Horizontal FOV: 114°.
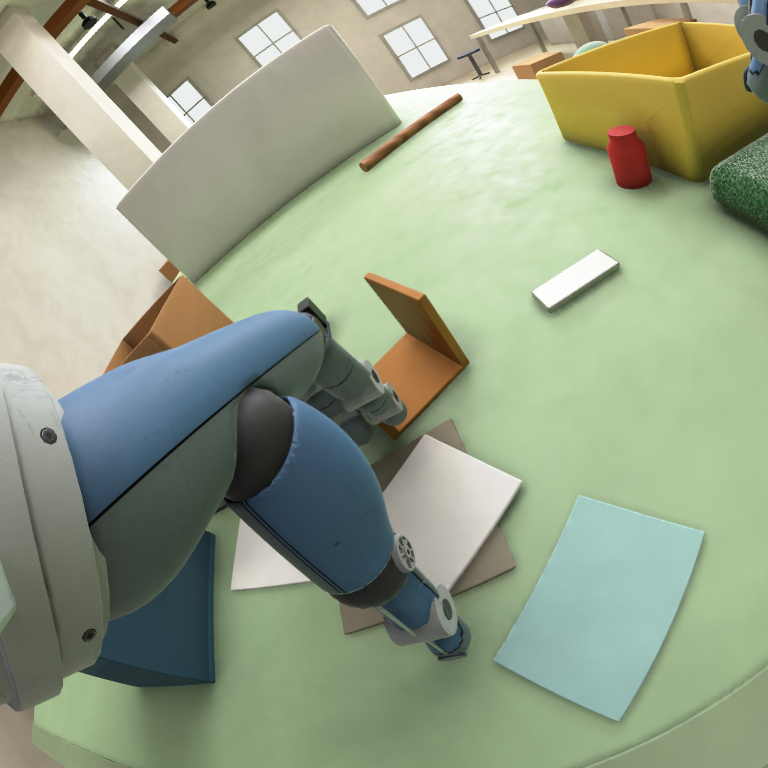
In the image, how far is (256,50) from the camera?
4.966m

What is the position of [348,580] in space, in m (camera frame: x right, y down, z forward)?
(-0.013, 0.072, 0.129)

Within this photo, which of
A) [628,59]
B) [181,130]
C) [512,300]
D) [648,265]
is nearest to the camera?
[648,265]

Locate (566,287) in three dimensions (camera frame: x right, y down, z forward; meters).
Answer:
(0.170, -0.090, 0.325)

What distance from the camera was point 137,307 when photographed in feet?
13.186

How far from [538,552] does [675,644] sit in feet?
0.359

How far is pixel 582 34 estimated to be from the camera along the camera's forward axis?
3.320 m

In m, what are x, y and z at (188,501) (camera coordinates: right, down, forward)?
(-0.046, 0.028, 0.080)

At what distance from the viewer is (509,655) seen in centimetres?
18.4

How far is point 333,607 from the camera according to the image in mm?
273

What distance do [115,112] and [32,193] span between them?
6.163 ft

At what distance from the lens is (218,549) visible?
39.0cm

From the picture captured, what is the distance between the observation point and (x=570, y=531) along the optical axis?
0.212 metres

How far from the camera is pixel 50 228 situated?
3020 millimetres

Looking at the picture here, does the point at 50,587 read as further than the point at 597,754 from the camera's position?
No

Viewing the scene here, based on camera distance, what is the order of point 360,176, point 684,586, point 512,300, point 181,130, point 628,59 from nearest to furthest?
point 684,586 → point 512,300 → point 628,59 → point 360,176 → point 181,130

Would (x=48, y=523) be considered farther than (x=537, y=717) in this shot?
No

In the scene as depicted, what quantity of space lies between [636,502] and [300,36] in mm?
8248

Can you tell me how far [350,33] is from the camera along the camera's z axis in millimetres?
5128

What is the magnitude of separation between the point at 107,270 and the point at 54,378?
6.243ft

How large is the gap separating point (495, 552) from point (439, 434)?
0.375 ft

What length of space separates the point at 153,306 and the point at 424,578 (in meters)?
0.448

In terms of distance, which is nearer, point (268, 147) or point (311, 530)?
point (311, 530)
